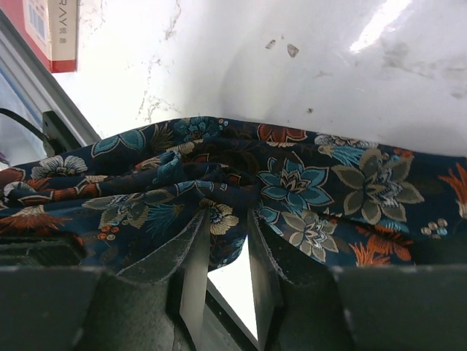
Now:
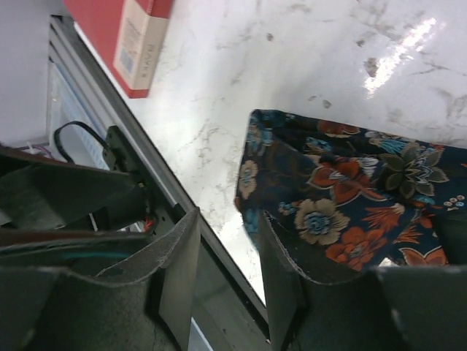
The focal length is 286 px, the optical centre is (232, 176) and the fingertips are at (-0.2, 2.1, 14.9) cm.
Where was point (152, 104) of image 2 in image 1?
[83, 80]
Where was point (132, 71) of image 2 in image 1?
[45, 35]
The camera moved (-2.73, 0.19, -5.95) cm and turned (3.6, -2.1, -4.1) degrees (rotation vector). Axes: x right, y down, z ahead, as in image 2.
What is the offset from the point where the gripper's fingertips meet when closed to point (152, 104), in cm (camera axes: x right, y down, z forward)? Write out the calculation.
In image 1: (83, 80)
Lens distortion: small
Corrected for the turn = (83, 80) rotated by (-3.6, 2.1, 4.1) degrees = (105, 92)
Shift in x = 105 - 152 = -47 px
Pixels from centre = 105 - 232 = -127 px
Depth = (focal length · move right - pixels from centre · move ahead) / shift = (286 · (-2.73) - (-127) · (-5.95)) / (-47) = (-780.78 - 755.65) / (-47) = -1536.43 / (-47) = 32.7 cm
Right of the camera = (x - centre x) · depth / focal length = (152 - 232) · 32.7 / 286 = -9.1 cm
Down from the camera = (y - centre y) · depth / focal length = (104 - 176) · 32.7 / 286 = -8.2 cm
Offset = (right, down, depth) - fingertips = (-9.1, -8.2, 32.7) - (-0.2, 2.1, 14.9) = (-8.9, -10.3, 17.8) cm
Between the fingers? no
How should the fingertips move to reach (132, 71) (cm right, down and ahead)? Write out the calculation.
In image 1: (45, 35)
Lens distortion: small
Corrected for the turn = (45, 35) rotated by (-3.6, 2.1, 4.1) degrees = (74, 48)
Shift in x = 74 - 132 = -58 px
Pixels from centre = 74 - 232 = -158 px
Depth = (focal length · move right - pixels from centre · move ahead) / shift = (286 · (-2.73) - (-158) · (-5.95)) / (-58) = (-780.78 - 940.1) / (-58) = -1720.88 / (-58) = 29.7 cm
Right of the camera = (x - centre x) · depth / focal length = (132 - 232) · 29.7 / 286 = -10.4 cm
Down from the camera = (y - centre y) · depth / focal length = (71 - 176) · 29.7 / 286 = -10.9 cm
Offset = (right, down, depth) - fingertips = (-10.4, -10.9, 29.7) - (-0.2, 2.1, 14.9) = (-10.2, -13.0, 14.8) cm
Between the fingers? no
